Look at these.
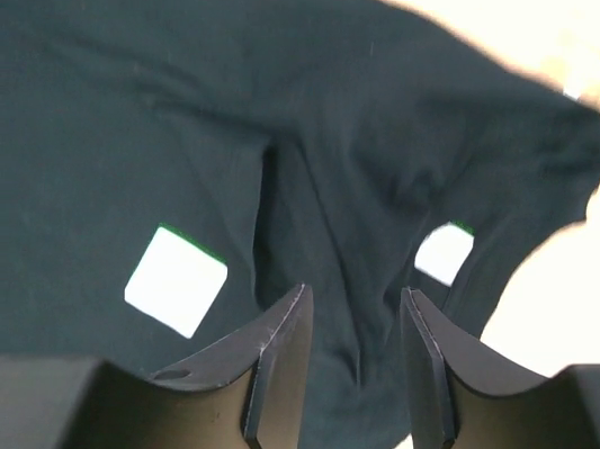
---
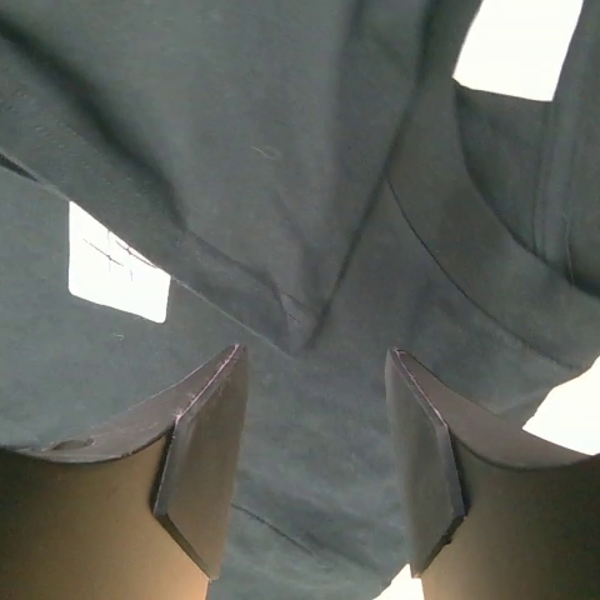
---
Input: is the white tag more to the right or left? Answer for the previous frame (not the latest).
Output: Left
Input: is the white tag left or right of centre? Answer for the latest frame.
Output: Left
